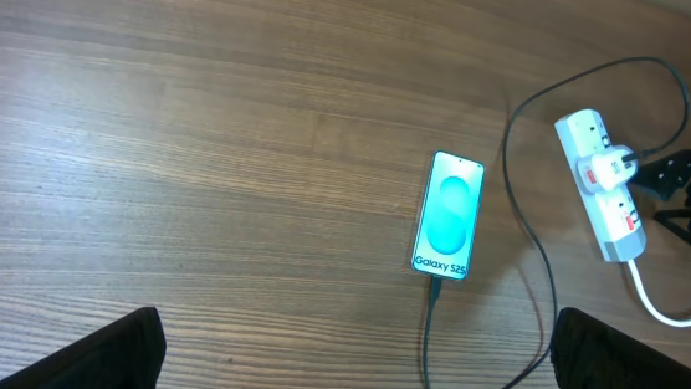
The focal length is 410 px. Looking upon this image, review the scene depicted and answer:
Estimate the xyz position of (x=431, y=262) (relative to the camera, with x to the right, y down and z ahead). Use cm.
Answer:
(10.1, 7.9, 46.7)

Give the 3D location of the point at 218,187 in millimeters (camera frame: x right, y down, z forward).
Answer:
(-133, -8, 427)

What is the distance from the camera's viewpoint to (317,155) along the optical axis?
1.493ft

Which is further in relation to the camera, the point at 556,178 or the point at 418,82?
the point at 556,178

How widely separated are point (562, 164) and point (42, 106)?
0.60 metres

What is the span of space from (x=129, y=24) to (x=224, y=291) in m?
0.29

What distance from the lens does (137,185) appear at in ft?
1.34

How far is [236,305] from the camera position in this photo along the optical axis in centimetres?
41.9

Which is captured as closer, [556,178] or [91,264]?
[91,264]

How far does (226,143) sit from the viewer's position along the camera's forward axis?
434mm

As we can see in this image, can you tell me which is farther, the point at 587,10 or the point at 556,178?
the point at 587,10

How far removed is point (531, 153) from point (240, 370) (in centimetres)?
43.6

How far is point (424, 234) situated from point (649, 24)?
51.4 centimetres

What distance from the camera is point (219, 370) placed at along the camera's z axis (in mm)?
409

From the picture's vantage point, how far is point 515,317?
0.49 m

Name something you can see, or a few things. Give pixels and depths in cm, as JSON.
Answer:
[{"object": "charger", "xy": [530, 235], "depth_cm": 50.8}, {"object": "phone", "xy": [448, 215], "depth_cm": 47.7}, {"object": "socket", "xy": [600, 185], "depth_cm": 48.0}]

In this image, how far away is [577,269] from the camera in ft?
1.70

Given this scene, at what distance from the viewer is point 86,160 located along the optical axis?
15.81 inches
